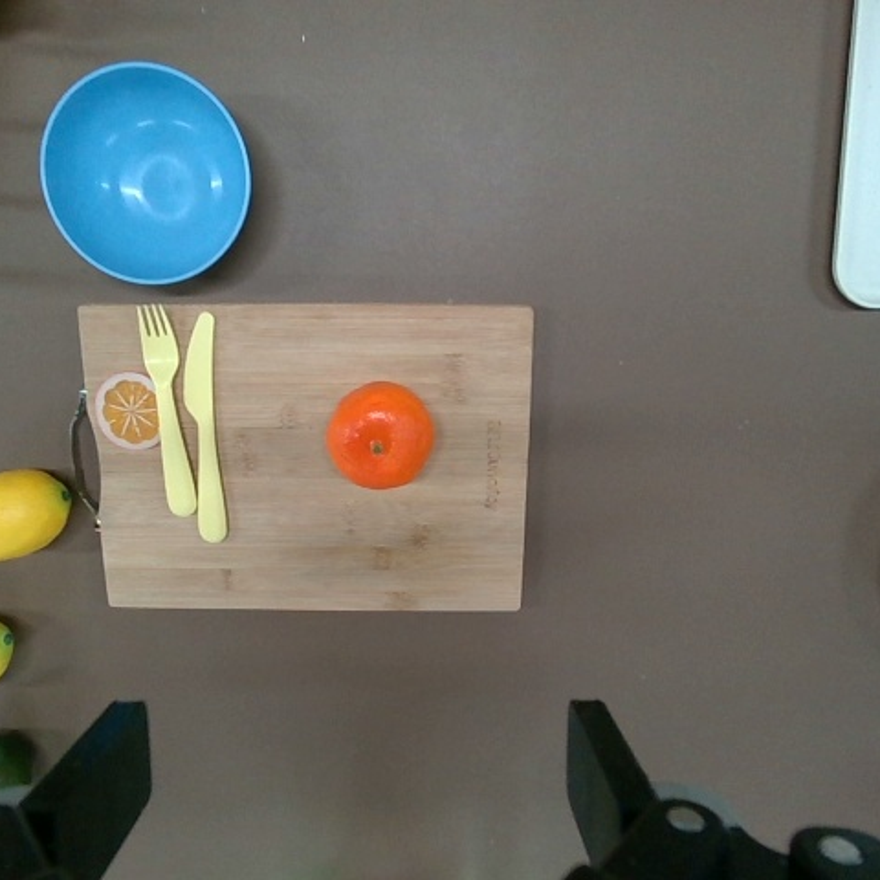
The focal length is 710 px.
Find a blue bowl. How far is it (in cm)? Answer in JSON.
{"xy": [145, 156], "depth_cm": 48.8}
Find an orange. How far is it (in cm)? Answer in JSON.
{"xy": [382, 435], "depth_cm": 47.2}
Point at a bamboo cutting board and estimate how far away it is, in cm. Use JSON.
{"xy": [316, 541], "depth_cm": 55.1}
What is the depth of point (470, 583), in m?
0.56
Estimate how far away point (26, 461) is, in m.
0.55
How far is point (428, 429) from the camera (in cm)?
48.9
